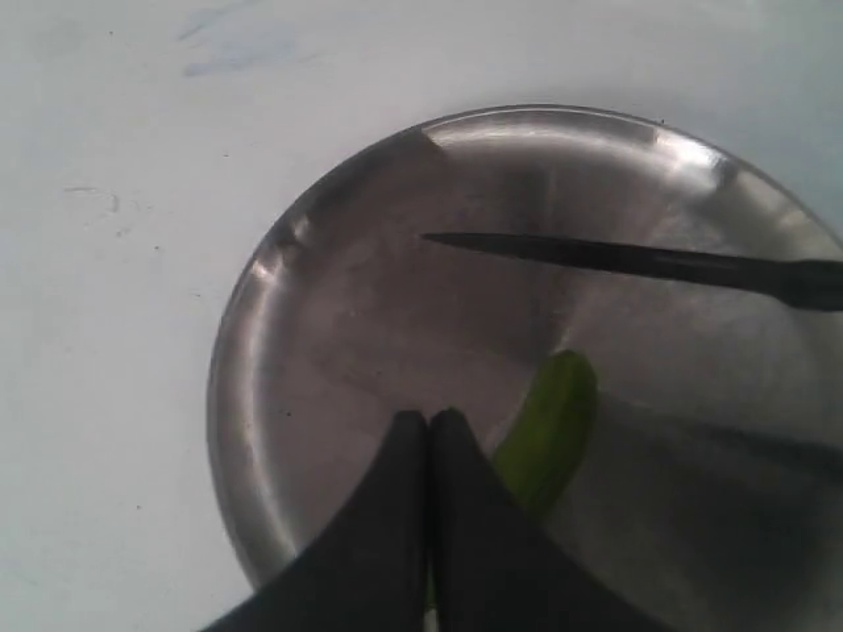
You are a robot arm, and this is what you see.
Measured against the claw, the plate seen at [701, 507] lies right.
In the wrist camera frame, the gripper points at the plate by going down.
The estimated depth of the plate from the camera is 224 mm.
